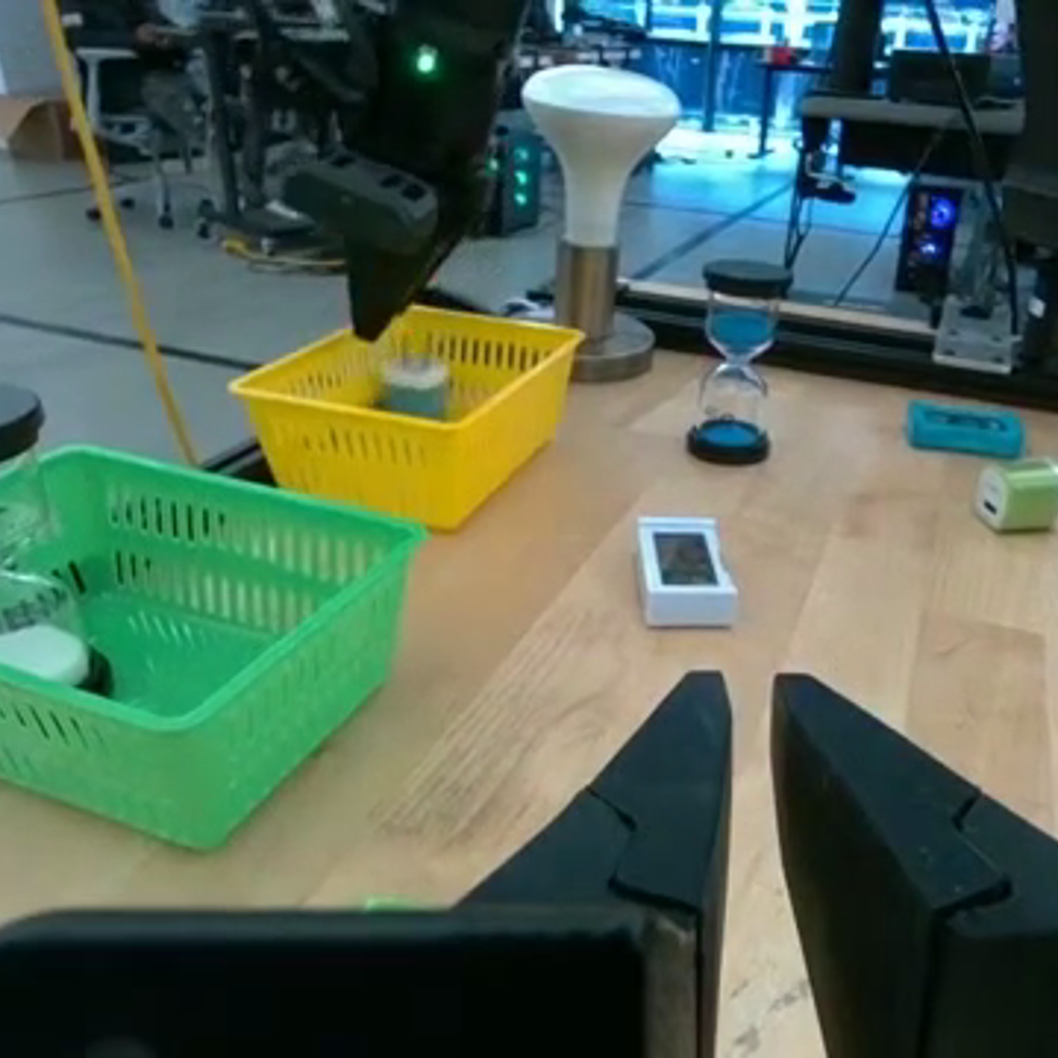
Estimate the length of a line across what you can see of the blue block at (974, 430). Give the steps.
Physical size ≈ 6.3 cm
Opposite edges: (909, 423), (1023, 436)
Apparent size = √((1023 - 909)² + (436 - 423)²) = 115 px
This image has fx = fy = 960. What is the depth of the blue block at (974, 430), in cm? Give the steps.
Distance from the camera = focal length · physical size / apparent size = 960 · 6.3 / 115 = 52.6 cm
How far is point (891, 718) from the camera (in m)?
0.33
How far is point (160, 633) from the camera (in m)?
0.34
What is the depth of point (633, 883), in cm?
6.1
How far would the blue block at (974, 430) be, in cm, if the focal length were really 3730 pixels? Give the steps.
Distance from the camera = focal length · physical size / apparent size = 3730 · 6.3 / 115 = 204.3 cm
